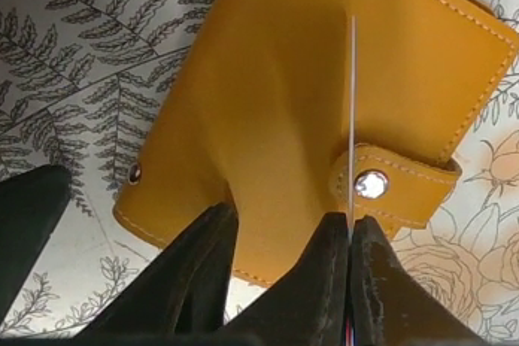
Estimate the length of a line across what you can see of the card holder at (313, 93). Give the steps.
Actual span ≈ 8.2 cm
Edge pixels: (190, 51), (455, 183)
Span in the image = √((455 - 190)² + (183 - 51)²) = 296 px
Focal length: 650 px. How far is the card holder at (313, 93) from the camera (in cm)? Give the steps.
Distance from the camera = focal length × actual span / span in the image = 650 × 8.2 / 296 = 18.0 cm
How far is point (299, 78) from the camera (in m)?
0.17
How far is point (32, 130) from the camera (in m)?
0.18
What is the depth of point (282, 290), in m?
0.10
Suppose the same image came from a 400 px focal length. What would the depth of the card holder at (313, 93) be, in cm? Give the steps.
Distance from the camera = focal length × actual span / span in the image = 400 × 8.2 / 296 = 11.1 cm
